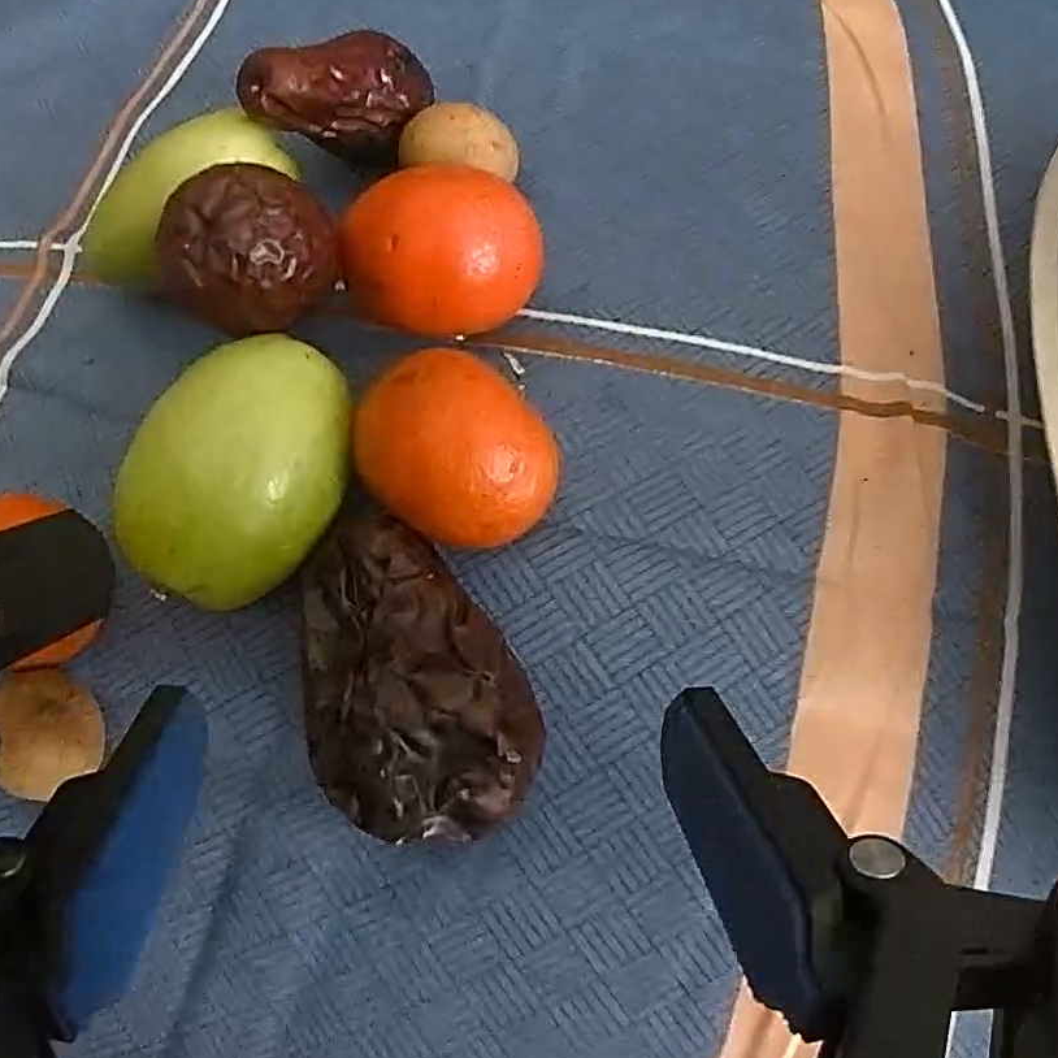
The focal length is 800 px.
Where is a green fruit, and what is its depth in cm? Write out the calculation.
Location: (233, 476)
Edges: (154, 581), (323, 356)
Size in the image = √((323 - 154)² + (581 - 356)²) = 281 px
True size ≈ 4.8 cm
Depth = focal length · true size / size in the image = 800 · 4.8 / 281 = 13.7 cm
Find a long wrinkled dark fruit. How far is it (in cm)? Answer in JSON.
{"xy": [428, 735], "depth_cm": 11.1}
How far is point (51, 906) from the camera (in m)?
0.062
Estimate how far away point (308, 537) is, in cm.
13.5
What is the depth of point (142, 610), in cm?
15.5
